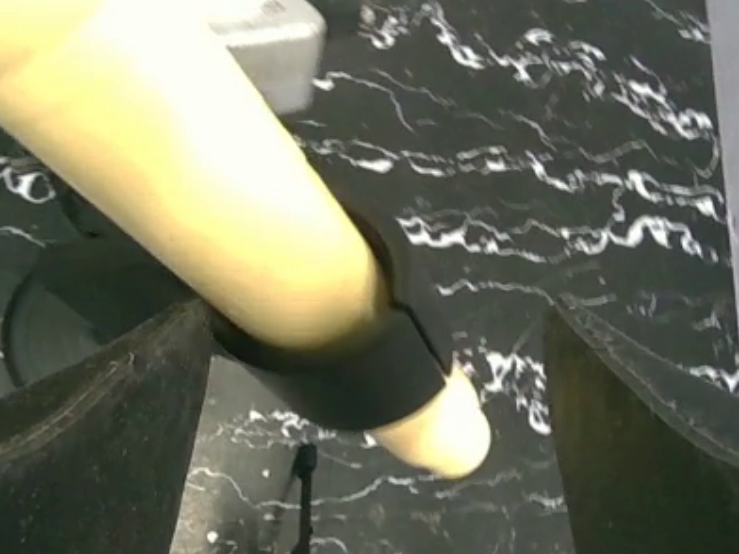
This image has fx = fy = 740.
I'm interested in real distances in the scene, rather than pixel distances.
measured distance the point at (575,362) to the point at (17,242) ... 417 millimeters.
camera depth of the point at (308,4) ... 170 millimeters.
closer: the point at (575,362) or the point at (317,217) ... The point at (575,362).
